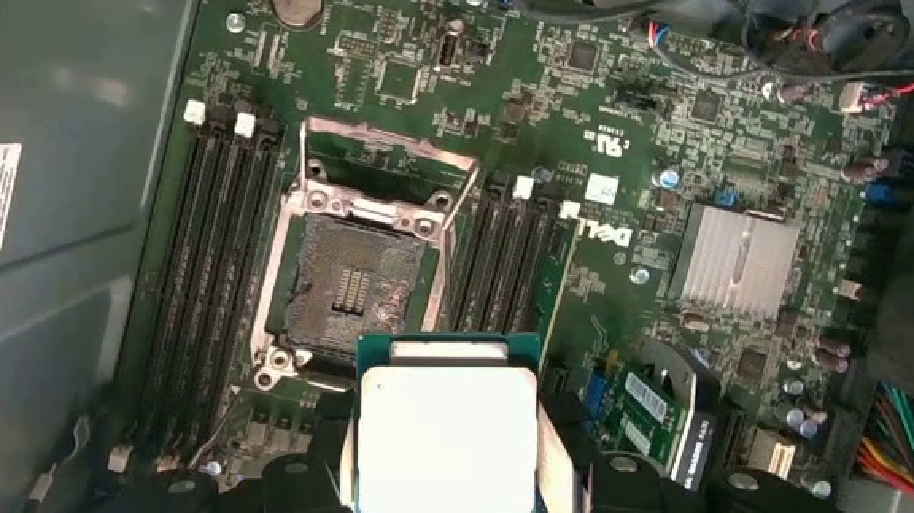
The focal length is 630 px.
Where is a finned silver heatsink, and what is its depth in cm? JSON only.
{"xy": [735, 256], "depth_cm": 26.9}
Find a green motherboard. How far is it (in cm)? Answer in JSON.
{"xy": [642, 150], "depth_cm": 27.6}
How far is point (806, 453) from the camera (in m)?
0.282
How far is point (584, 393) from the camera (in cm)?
28.1
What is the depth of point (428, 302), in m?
0.275
